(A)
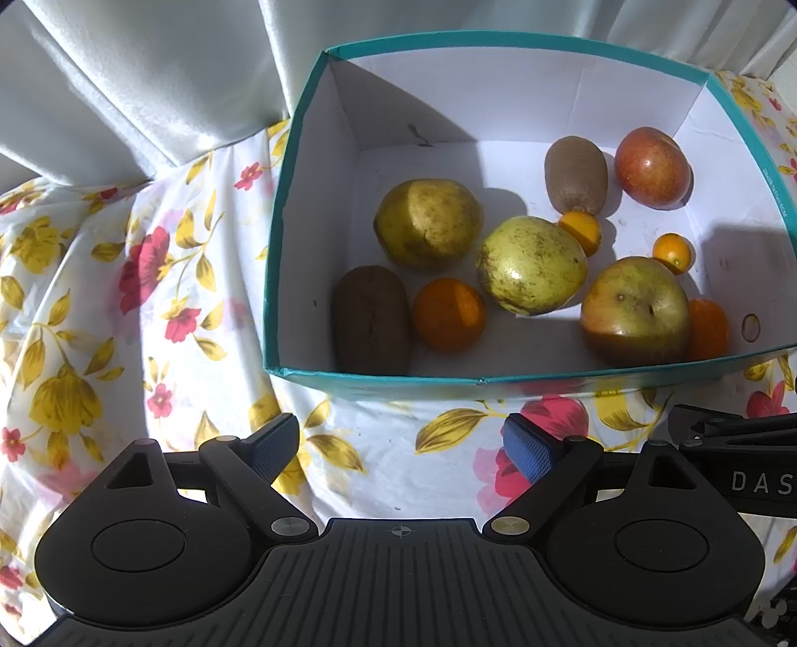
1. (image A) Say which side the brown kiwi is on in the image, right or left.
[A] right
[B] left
[A] right
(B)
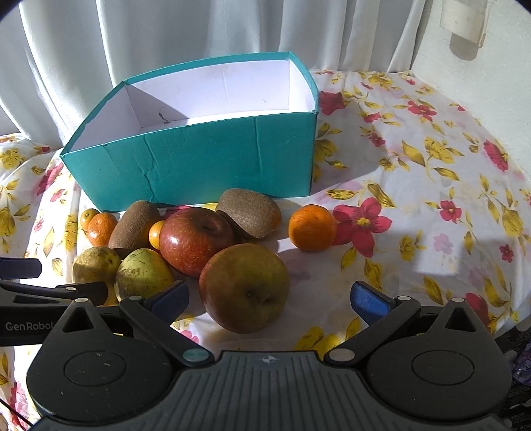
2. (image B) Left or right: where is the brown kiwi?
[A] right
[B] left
[B] left
